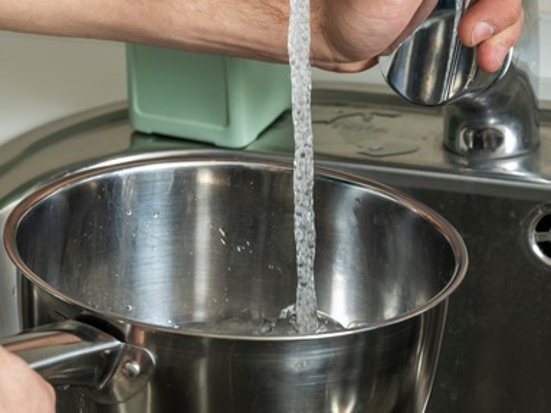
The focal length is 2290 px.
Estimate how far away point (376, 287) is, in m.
1.039
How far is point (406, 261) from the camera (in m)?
1.015
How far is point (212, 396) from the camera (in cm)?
89.7
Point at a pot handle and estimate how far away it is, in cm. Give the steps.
Pixel: (84, 359)
Endpoints: (2, 340), (148, 376)
Apparent span = √((148 − 2)² + (376 − 340)²) = 150 px
Actual span ≈ 5.9 cm
Distance = focal length × actual span / apparent span = 2290 × 5.9 / 150 = 90.1 cm
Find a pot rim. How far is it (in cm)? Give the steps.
Pixel: (232, 161)
Endpoints: (7, 222), (465, 261)
Apparent span = √((465 − 7)² + (261 − 222)²) = 460 px
Actual span ≈ 19.9 cm
Distance = focal length × actual span / apparent span = 2290 × 19.9 / 460 = 99.1 cm
